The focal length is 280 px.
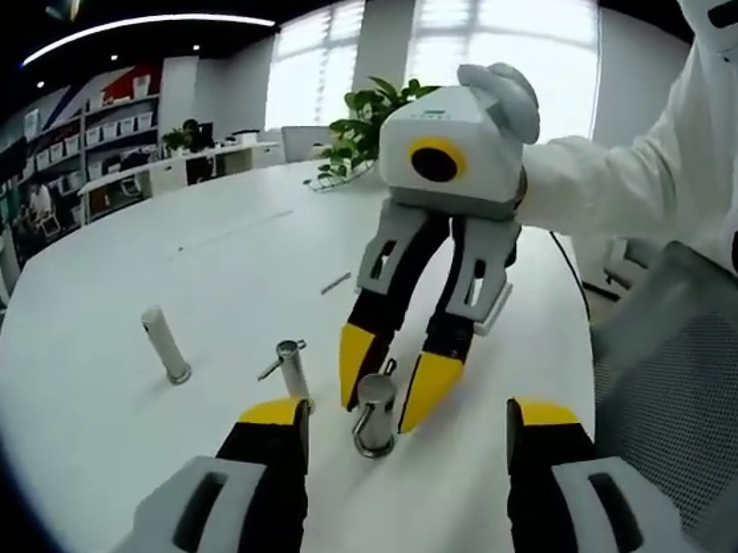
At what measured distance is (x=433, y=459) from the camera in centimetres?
15.4

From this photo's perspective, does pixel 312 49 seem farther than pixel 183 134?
Yes

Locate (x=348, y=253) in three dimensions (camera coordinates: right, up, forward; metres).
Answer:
(-0.030, 0.033, 0.410)

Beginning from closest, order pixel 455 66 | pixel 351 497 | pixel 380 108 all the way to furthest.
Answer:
1. pixel 351 497
2. pixel 380 108
3. pixel 455 66

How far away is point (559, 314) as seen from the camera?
29.8cm

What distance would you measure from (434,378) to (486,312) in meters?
0.04

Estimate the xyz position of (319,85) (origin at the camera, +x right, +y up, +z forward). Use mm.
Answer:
(-675, 2306, 2820)

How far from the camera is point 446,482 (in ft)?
0.45

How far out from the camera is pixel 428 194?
151 mm

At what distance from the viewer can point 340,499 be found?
0.13 m

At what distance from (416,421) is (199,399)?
16.8 cm

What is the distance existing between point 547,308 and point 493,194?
26.5 cm

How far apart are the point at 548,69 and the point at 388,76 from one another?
1496 mm

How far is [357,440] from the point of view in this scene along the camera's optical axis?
15.5 centimetres

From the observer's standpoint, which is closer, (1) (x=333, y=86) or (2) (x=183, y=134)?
(2) (x=183, y=134)

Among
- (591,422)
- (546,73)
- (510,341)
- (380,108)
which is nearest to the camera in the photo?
(591,422)

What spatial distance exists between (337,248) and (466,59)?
2481mm

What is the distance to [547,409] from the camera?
80 mm

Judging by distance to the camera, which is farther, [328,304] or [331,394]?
[328,304]

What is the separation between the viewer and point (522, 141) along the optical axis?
0.12m

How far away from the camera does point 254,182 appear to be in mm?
856

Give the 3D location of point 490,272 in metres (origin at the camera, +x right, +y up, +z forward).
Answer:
(0.064, 0.002, 0.139)

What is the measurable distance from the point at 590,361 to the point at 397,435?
225mm
